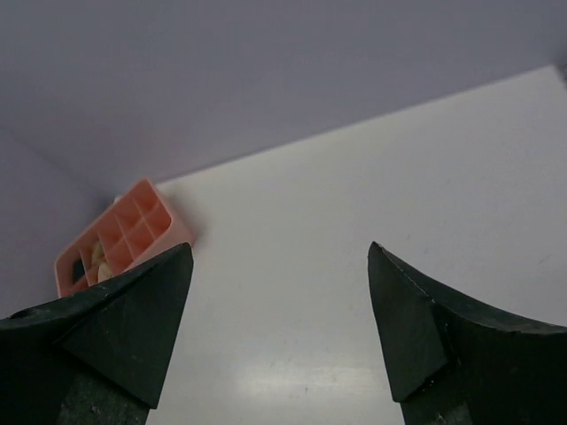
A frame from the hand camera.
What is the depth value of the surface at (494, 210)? 492 mm
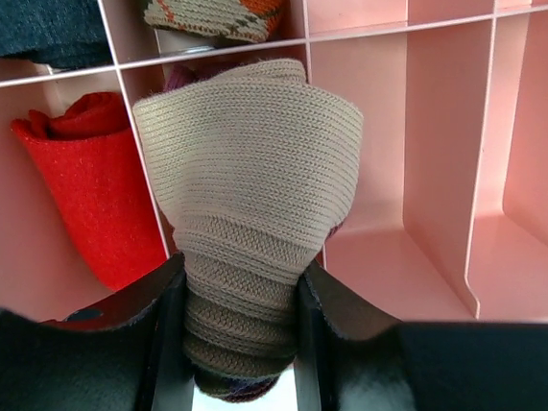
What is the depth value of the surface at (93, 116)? 143 mm
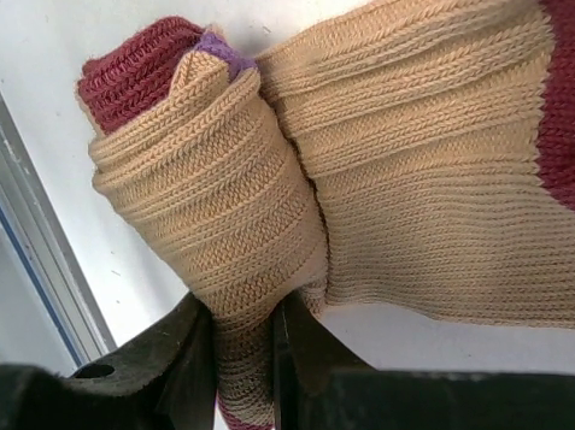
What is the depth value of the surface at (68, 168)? 228 mm
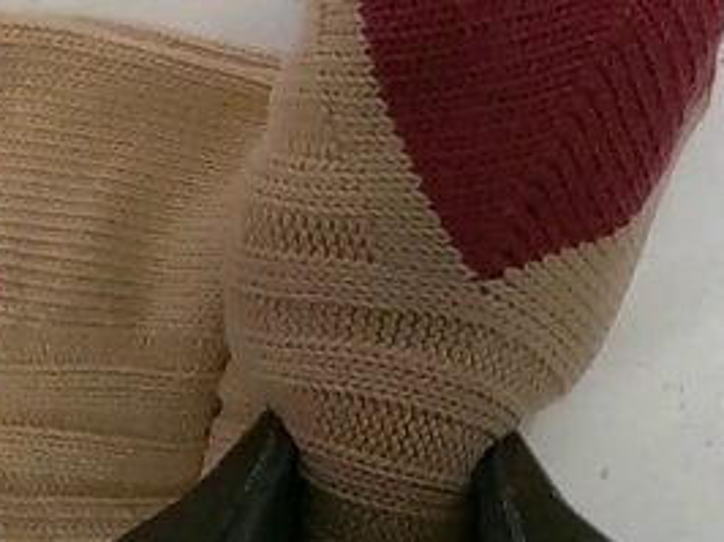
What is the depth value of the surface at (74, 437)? 155 mm
